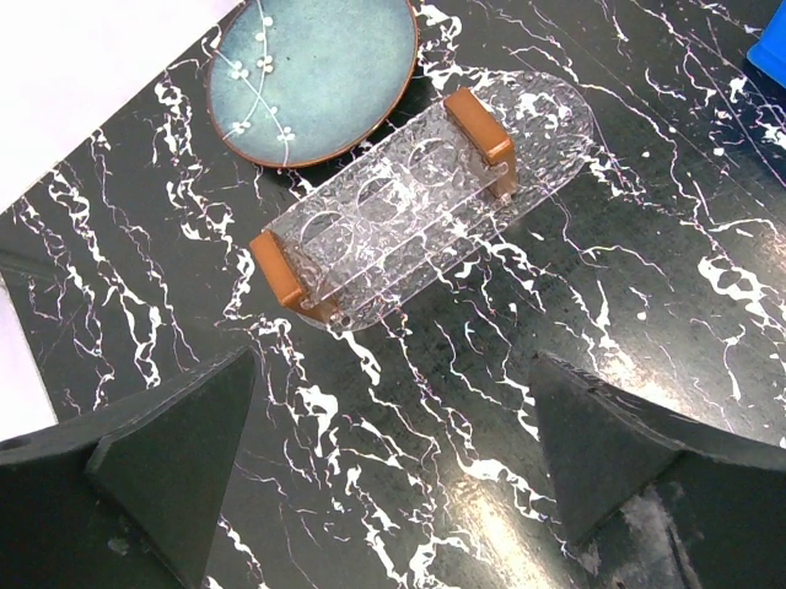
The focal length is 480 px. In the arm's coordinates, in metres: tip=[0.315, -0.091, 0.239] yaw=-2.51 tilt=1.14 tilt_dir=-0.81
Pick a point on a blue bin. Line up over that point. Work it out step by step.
Blue bin: pixel (768, 54)
Spot straight below the gripper: (474, 397)
Offset right in the image ≈ 0.218 m
Offset up in the image ≈ 0.235 m
Image right, in the arm's axes = (cos(yaw), sin(yaw)) = (cos(-2.51), sin(-2.51)) = (-0.807, -0.590)
Image up, in the arm's axes = (-sin(yaw), cos(yaw)) = (0.590, -0.807)
Move = offset right * image right + offset up * image up = 0.218 * (-0.807, -0.590) + 0.235 * (0.590, -0.807) = (-0.037, -0.318) m
Goal = tip + move = (0.315, -0.091) + (-0.037, -0.318) = (0.278, -0.409) m
Distance to move = sqrt((-0.037)^2 + (-0.318)^2) = 0.320 m
Already lined up (within 0.02 m)? 0.320 >= 0.02, so no
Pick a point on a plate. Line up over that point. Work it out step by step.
Plate: pixel (310, 74)
Spot straight below the gripper: (474, 397)
Offset right in the image ≈ -0.144 m
Offset up in the image ≈ 0.305 m
Image right, in the arm's axes = (cos(yaw), sin(yaw)) = (cos(-2.51), sin(-2.51)) = (-0.807, -0.590)
Image up, in the arm's axes = (-sin(yaw), cos(yaw)) = (0.590, -0.807)
Move = offset right * image right + offset up * image up = -0.144 * (-0.807, -0.590) + 0.305 * (0.590, -0.807) = (0.296, -0.161) m
Goal = tip + move = (0.315, -0.091) + (0.296, -0.161) = (0.611, -0.252) m
Distance to move = sqrt(0.296^2 + (-0.161)^2) = 0.337 m
Already lined up (within 0.02 m)? 0.337 >= 0.02, so no
